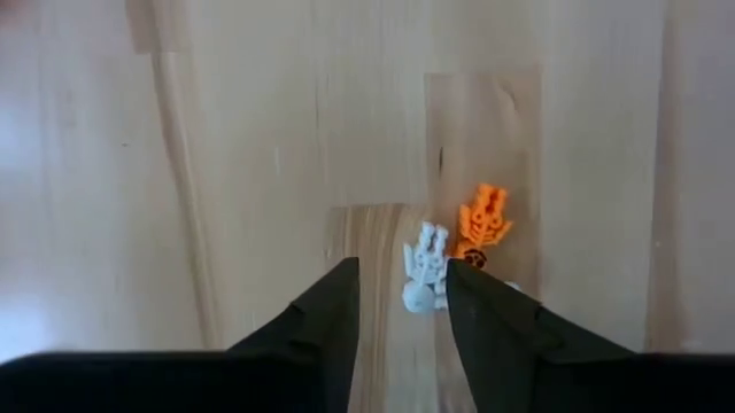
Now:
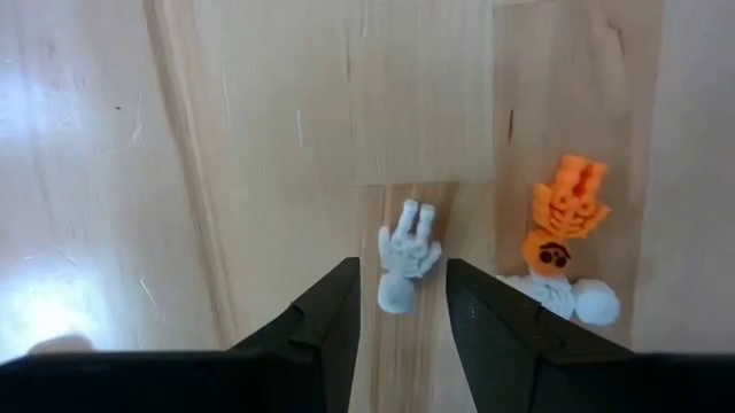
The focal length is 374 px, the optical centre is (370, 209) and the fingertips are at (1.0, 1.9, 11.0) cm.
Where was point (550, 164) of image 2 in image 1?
[470, 190]
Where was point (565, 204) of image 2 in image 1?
[481, 220]
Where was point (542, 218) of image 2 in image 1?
[465, 231]
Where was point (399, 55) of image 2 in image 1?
[355, 109]
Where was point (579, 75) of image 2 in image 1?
[487, 124]
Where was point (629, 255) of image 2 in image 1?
[532, 258]
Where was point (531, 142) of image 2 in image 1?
[455, 173]
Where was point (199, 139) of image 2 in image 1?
[195, 173]
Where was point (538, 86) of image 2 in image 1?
[459, 133]
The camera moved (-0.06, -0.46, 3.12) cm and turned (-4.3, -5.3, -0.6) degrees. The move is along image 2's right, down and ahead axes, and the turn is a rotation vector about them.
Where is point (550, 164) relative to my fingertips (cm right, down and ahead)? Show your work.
Match in image 1: (470, 190)
Lens distortion: small
Without the rotation = (470, 190) rotated by (4.3, 5.3, 0.6) degrees = (509, 162)
Disparity in x = 509 - 550 = -41 px
Pixels from centre = 509 - 370 = 139 px
Depth = (focal length * move right - pixels from centre * move ahead) / disparity = (374 * (-0.06) - 139 * 3.12) / (-41) = (-22.44 - 433.68) / (-41) = -456.12 / (-41) = 11.1 cm
Right of the camera = (x - centre x) * depth / focal length = (550 - 370) * 11.1 / 374 = 5.3 cm
Down from the camera = (y - centre y) * depth / focal length = (164 - 209) * 11.1 / 374 = -1.3 cm
Offset = (right, down, depth) - fingertips = (5.3, -1.3, 11.1) - (1.0, 1.9, 11.0) = (4.3, -3.2, 0.1) cm
Would the fingertips close on that exact spot? no
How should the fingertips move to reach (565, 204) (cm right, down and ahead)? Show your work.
Match in image 1: (481, 220)
Lens distortion: small
Without the rotation = (481, 220) rotated by (4.3, 5.3, 0.6) degrees = (520, 193)
Disparity in x = 520 - 565 = -45 px
Pixels from centre = 520 - 370 = 150 px
Depth = (focal length * move right - pixels from centre * move ahead) / disparity = (374 * (-0.06) - 150 * 3.12) / (-45) = (-22.44 - 468) / (-45) = -490.44 / (-45) = 10.9 cm
Right of the camera = (x - centre x) * depth / focal length = (565 - 370) * 10.9 / 374 = 5.7 cm
Down from the camera = (y - centre y) * depth / focal length = (204 - 209) * 10.9 / 374 = -0.1 cm
Offset = (right, down, depth) - fingertips = (5.7, -0.1, 10.9) - (1.0, 1.9, 11.0) = (4.7, -2.0, -0.1) cm
Would the fingertips close on that exact spot? no
